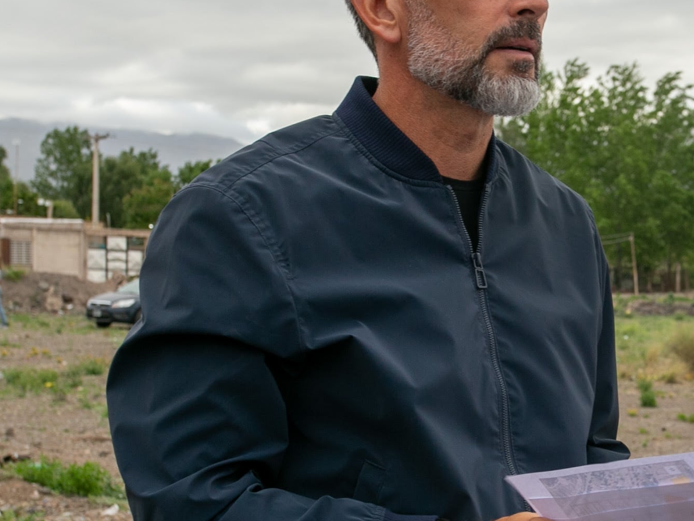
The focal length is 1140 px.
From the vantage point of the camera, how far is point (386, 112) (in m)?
2.29

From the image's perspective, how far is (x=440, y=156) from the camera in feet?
7.41

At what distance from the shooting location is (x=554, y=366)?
7.00 feet

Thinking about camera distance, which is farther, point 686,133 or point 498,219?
point 686,133

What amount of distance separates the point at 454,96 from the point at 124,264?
50.0 metres

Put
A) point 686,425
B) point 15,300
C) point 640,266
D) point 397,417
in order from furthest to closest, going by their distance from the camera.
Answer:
1. point 640,266
2. point 15,300
3. point 686,425
4. point 397,417

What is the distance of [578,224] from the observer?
7.93ft

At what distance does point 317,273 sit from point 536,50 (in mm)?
711

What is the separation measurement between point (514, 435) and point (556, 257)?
0.44 meters

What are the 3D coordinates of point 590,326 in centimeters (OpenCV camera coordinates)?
(50, 13, 230)

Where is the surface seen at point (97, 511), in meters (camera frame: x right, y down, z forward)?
(-1.80, 1.83, 8.53)

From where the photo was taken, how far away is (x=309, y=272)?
199cm

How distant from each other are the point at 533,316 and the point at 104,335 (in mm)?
25536

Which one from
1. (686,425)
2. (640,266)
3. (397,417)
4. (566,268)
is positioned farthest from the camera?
(640,266)

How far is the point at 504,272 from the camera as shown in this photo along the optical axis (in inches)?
85.5

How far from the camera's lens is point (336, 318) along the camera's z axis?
6.45ft

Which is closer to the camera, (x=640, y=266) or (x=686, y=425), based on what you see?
(x=686, y=425)

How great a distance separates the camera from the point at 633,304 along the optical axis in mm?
44315

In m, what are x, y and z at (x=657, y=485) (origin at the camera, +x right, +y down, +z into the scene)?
(0.42, 0.30, 1.49)

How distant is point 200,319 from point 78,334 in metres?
25.6

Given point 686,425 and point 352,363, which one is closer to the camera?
point 352,363

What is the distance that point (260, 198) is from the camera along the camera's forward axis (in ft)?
6.62

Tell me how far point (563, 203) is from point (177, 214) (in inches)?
34.0
